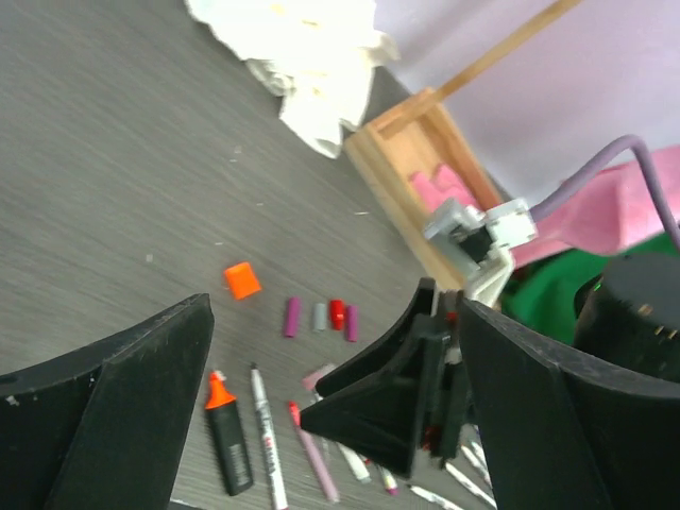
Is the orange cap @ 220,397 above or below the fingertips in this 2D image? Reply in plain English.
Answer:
The orange cap @ 220,397 appears below the fingertips in the 2D image.
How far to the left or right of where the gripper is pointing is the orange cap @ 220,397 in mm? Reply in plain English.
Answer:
100 mm to the left, approximately.
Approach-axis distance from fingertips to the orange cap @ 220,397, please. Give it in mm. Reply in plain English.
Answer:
Something like 49 mm.
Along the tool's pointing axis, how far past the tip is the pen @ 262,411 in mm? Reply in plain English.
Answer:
50 mm forward.
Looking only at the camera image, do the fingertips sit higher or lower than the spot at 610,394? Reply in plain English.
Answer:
The fingertips are higher in the camera image.
